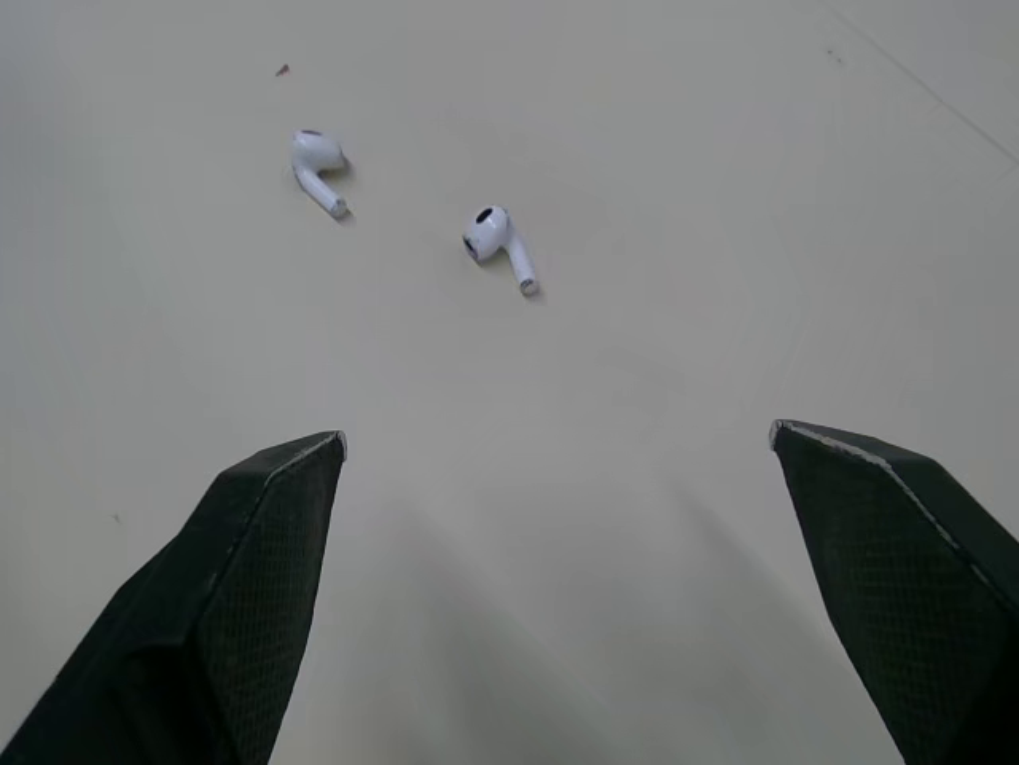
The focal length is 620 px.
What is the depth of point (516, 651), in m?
0.13
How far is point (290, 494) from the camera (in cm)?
7.9
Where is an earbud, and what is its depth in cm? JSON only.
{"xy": [316, 155], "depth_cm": 19.6}
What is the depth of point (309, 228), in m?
0.19
